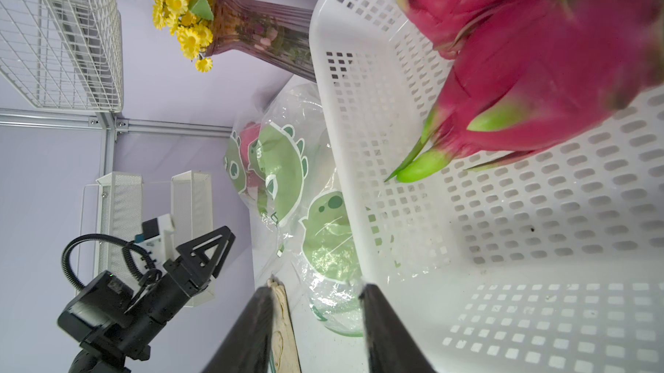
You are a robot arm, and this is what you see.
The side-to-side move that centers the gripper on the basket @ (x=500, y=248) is 16.7 centimeters right.
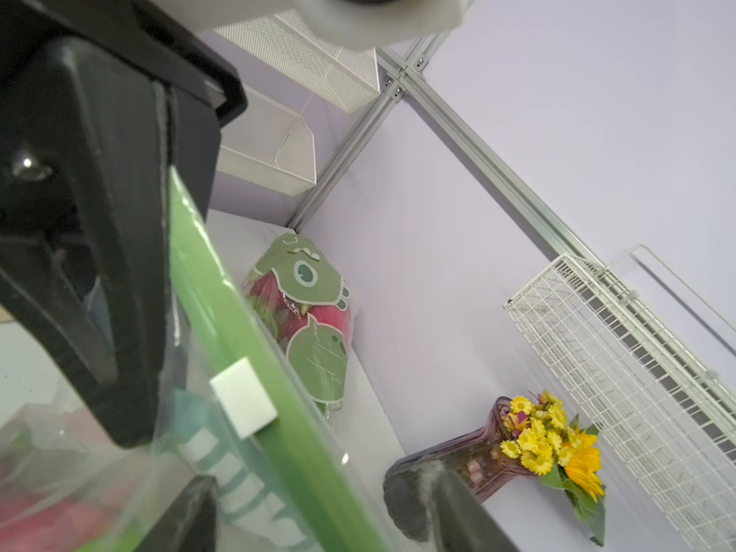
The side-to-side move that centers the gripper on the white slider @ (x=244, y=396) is 1.6 centimeters left.
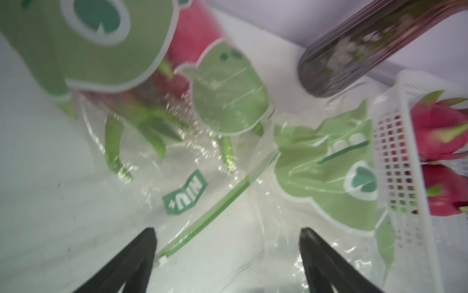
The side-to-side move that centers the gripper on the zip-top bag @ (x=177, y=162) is 7.4 centimeters left.
